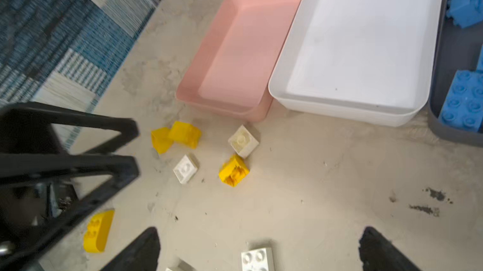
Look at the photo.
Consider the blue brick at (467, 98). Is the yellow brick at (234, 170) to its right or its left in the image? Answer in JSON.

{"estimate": "left"}

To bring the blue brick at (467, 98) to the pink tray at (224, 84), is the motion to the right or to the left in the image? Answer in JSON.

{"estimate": "left"}

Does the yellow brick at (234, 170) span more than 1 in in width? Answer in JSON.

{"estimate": true}

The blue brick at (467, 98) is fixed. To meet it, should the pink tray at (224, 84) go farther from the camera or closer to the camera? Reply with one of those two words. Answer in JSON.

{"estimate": "closer"}

